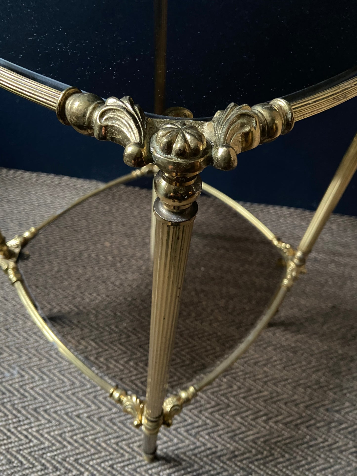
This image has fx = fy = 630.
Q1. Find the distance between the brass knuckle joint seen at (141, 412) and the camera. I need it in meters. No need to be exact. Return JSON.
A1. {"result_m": 0.76}

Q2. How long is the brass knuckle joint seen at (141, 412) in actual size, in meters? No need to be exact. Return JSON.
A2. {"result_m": 0.10}

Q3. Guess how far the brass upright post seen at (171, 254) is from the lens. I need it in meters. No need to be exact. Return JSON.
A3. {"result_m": 0.52}

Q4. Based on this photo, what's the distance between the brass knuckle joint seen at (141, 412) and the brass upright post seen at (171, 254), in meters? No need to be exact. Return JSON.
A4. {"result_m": 0.31}

